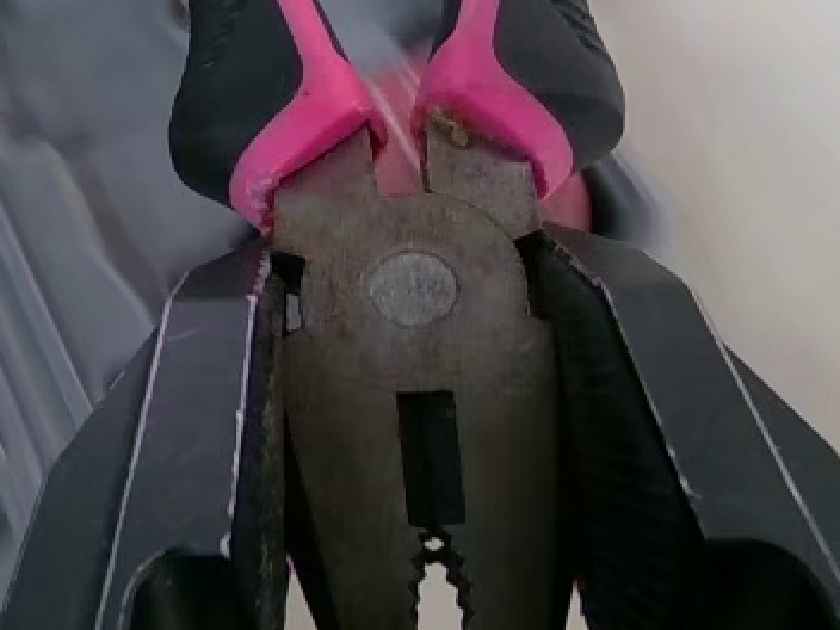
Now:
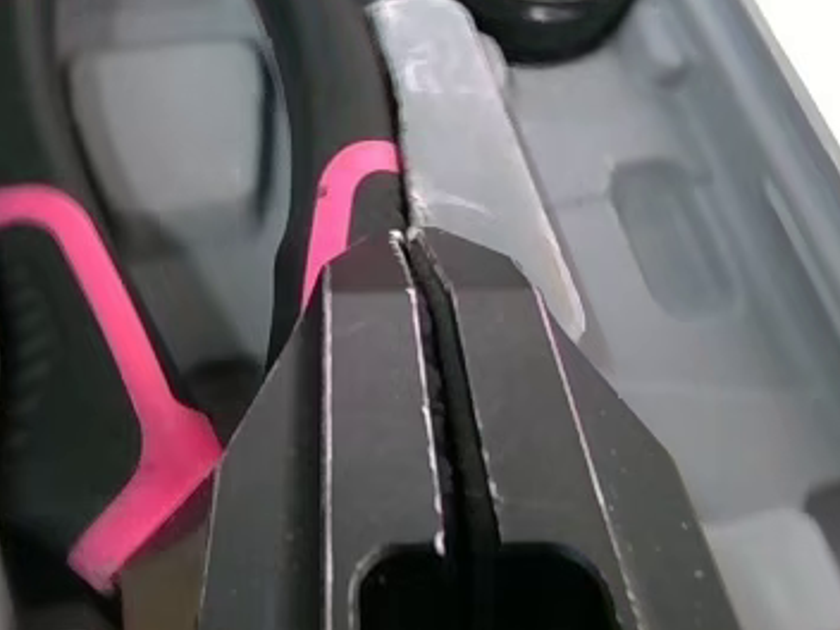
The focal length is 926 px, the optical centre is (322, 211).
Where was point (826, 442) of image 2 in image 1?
[404, 17]
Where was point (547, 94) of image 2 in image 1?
out of view
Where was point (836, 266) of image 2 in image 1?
out of view
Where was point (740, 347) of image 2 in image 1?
out of view
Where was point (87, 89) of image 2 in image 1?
out of view
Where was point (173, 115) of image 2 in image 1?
out of view
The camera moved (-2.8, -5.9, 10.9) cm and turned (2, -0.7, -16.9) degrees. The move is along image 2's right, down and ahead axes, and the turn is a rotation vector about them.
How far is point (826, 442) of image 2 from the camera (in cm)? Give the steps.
In image 1: (404, 17)
Lens distortion: small
Corrected for the turn = (404, 17) rotated by (-2, 0.7, 16.9) degrees = (463, 83)
Parallax in x = 463 - 826 = -363 px
Pixels from centre = 463 - 322 = 141 px
Depth = (focal length * move right - pixels from centre * move ahead) / parallax = (926 * (-2.8) - 141 * 10.9) / (-363) = (-2592.8 - 1536.9) / (-363) = -4129.7 / (-363) = 11.4 cm
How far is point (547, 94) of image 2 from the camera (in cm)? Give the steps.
In image 1: out of view, so can't triangulate
Estimated depth: about 13.6 cm
